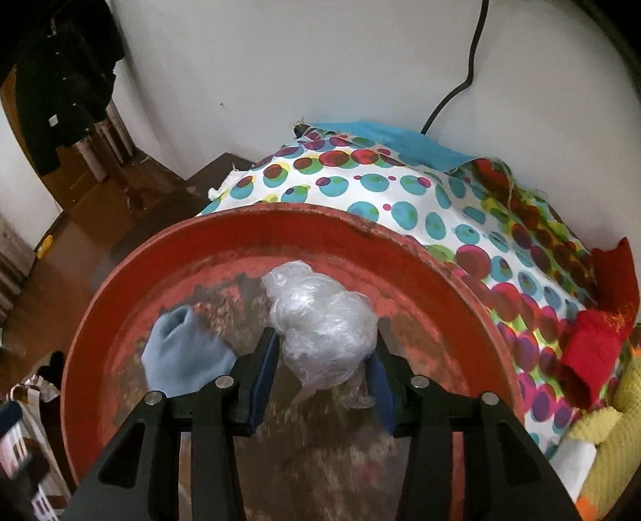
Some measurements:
The spot at (x=309, y=155) sits 21.9 centimeters from the camera.
Between the spot at (x=457, y=149) and the crumpled plastic bag at (x=321, y=317), the greater distance from the camera belongs to the spot at (x=457, y=149).
The distance from the camera to the spot at (x=188, y=338) is 12.4 centimeters.
Going straight from the spot at (x=155, y=253) to the crumpled plastic bag at (x=321, y=317) covers 16.7 centimeters.
The depth of the spot at (x=392, y=185) is 18.9 centimeters.
The distance from the camera to the spot at (x=181, y=402) is 6.5 centimeters.
The distance from the camera to the spot at (x=155, y=253) exceeds that to the spot at (x=297, y=474) by 6.8 centimeters.
